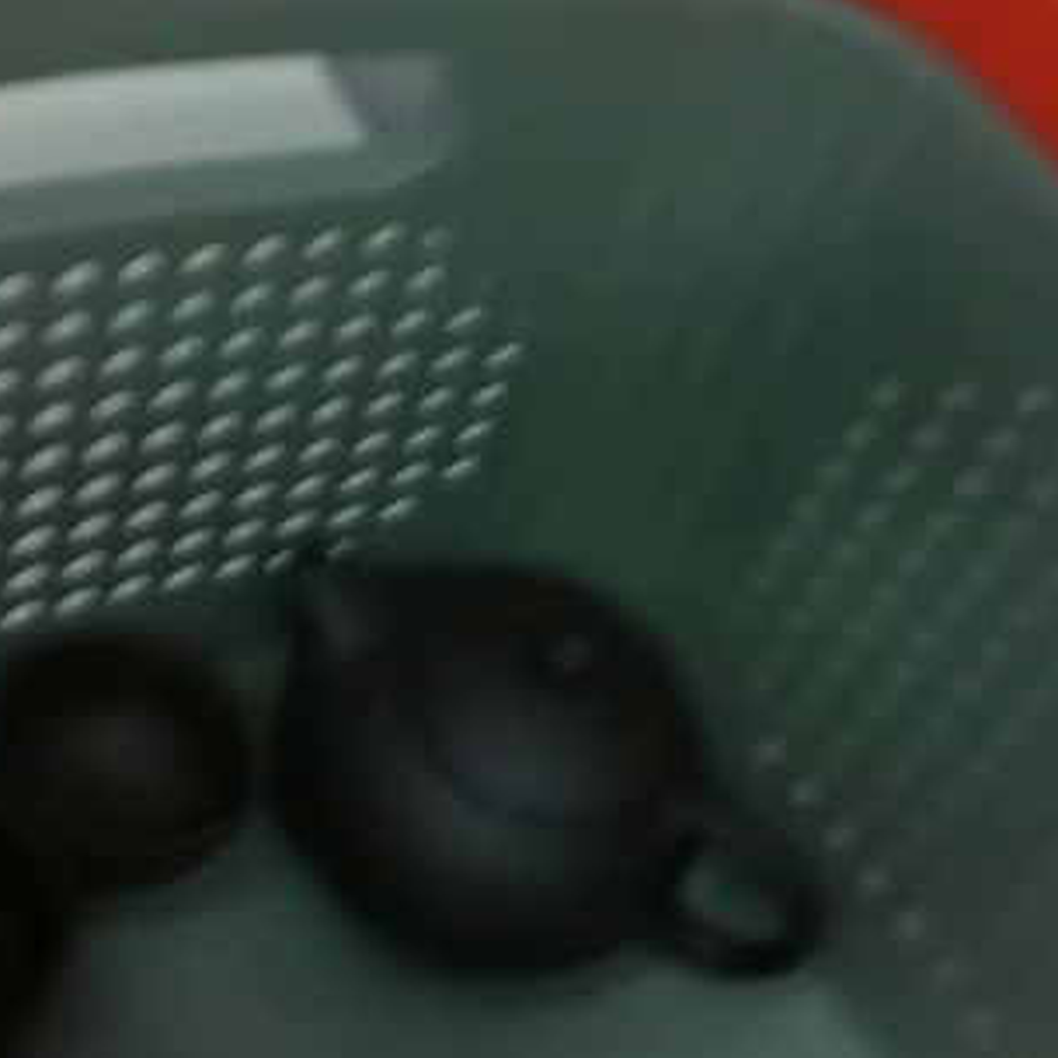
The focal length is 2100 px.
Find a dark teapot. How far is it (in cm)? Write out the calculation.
Pixel: (488, 739)
Endpoints: (546, 968), (560, 578)
Size in the image = √((560 − 546)² + (968 − 578)²) = 390 px
Real size ≈ 7.2 cm
Depth = focal length × real size ÷ size in the image = 2100 × 7.2 ÷ 390 = 38.8 cm
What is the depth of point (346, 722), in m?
0.373
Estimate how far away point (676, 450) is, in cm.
39.3
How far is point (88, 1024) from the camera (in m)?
0.359
